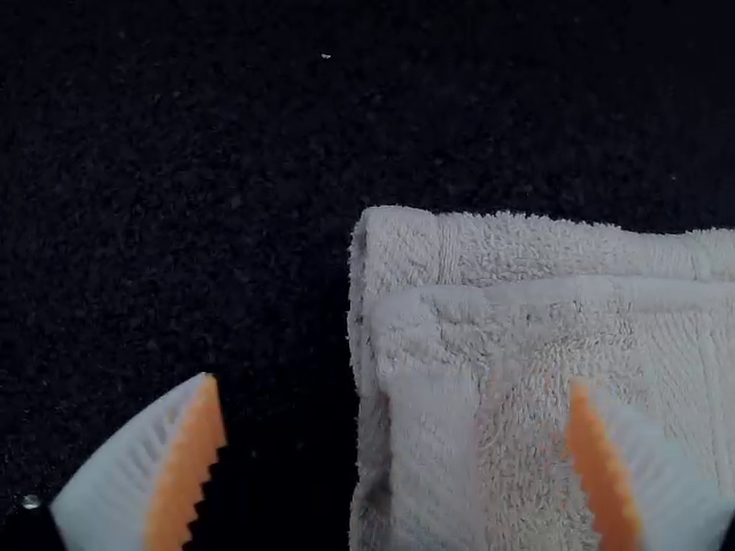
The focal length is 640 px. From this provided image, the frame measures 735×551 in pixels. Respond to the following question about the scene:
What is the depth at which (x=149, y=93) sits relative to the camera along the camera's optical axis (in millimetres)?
143

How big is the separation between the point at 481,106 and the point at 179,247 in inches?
3.48

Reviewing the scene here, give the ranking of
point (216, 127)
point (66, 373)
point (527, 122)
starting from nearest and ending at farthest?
point (66, 373) < point (216, 127) < point (527, 122)

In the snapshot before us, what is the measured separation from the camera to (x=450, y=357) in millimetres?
126

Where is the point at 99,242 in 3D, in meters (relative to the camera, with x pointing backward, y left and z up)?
(-0.130, 0.069, 0.010)

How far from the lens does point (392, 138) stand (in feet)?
0.513

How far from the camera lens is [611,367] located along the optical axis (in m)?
0.135

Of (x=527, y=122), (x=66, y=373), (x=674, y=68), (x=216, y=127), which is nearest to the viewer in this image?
(x=66, y=373)

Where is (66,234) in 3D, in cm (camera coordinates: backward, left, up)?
(-12.9, 7.8, 1.2)

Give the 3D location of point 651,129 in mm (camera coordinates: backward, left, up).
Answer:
(-182, -80, 50)

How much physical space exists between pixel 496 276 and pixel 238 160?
0.217ft

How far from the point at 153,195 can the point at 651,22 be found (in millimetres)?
182

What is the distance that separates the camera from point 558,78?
0.177 metres

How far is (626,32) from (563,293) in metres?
0.116

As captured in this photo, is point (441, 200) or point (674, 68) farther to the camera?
point (674, 68)

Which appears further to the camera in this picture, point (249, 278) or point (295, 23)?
point (295, 23)

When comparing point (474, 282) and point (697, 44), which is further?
point (697, 44)

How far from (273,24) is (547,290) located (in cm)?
10.1

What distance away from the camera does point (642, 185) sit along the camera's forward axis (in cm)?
17.5

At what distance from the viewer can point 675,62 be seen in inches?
7.74

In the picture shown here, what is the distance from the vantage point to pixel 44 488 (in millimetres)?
112

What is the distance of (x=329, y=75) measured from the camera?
157 mm

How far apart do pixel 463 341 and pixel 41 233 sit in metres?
0.101
